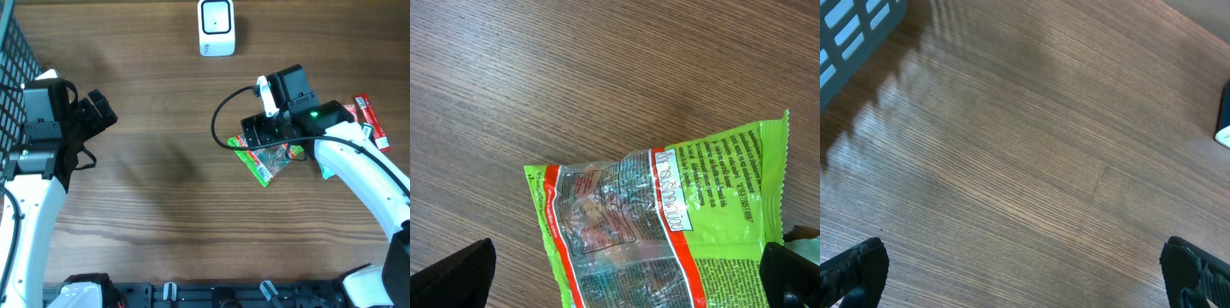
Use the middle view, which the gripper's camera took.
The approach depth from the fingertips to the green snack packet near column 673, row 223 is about 4.7 centimetres.
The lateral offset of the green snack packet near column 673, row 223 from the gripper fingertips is 2.4 centimetres to the right.
